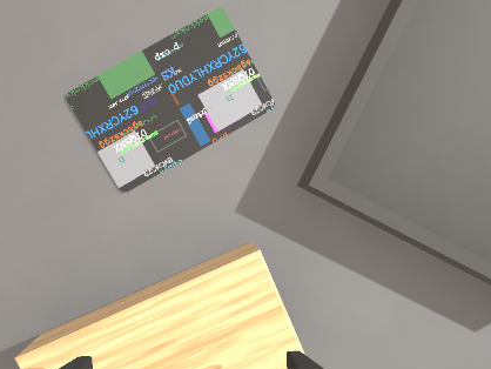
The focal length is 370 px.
### Is the fingertip distance to the tray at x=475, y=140 shorter than 0.3 m?
Yes

### how far in front of the tool tip is the point at x=408, y=188, along the approach
Approximately 0.045 m.

### what in-plane offset gets the end effector aligned with the block in the wrist cam view
Move 0.007 m left and 0.000 m up.

### what depth is the point at x=249, y=315 at
Estimated at 0.156 m.

### Gripper aimed at the point at x=408, y=188, within 0.05 m?
No

